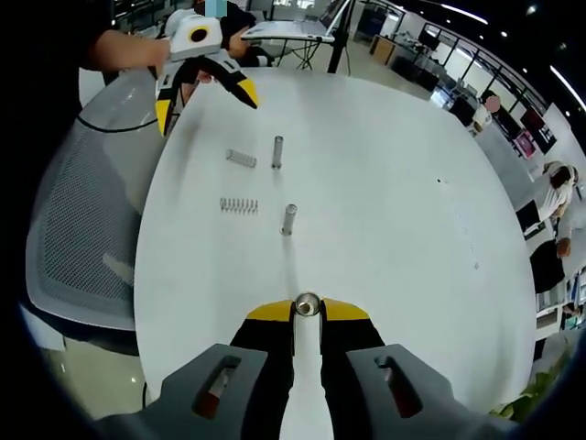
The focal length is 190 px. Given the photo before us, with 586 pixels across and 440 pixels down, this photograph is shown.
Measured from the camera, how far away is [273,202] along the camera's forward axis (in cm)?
26.6

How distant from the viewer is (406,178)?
0.345 m

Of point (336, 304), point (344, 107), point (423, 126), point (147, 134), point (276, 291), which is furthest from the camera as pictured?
point (423, 126)

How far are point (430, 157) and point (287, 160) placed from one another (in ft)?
1.255

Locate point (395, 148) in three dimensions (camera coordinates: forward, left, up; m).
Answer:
(0.387, -0.214, 0.156)

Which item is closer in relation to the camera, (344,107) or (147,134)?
(147,134)

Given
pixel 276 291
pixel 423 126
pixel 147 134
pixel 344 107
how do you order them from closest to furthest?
pixel 276 291
pixel 147 134
pixel 344 107
pixel 423 126

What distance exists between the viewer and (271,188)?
277mm

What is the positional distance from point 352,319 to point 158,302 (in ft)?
0.747

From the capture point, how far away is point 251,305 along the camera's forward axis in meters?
0.198

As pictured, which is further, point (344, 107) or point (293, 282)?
point (344, 107)

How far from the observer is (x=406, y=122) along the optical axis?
0.473 meters

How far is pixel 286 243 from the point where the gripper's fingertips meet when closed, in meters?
0.122

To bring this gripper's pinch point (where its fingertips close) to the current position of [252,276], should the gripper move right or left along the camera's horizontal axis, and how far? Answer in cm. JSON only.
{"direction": "left", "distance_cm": 6.2}

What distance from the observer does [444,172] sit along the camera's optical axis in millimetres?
395

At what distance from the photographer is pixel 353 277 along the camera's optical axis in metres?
0.234

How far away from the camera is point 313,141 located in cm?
34.2

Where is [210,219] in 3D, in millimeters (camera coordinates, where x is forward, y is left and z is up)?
(238, 121, -4)

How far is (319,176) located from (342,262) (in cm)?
14.0

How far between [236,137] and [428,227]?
1.261 ft

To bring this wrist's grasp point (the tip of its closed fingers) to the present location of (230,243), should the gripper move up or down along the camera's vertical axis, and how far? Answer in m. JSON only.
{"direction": "up", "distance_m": 0.028}

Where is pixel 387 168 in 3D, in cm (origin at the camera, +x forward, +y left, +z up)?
(34.6, -17.0, 9.5)

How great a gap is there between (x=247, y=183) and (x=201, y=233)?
0.098m

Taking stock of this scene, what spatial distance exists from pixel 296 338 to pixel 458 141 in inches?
32.92

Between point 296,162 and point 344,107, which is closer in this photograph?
point 296,162

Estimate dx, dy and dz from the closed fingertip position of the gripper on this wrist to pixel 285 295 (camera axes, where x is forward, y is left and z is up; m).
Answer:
(0.085, 0.023, -0.030)

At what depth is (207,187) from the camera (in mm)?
260
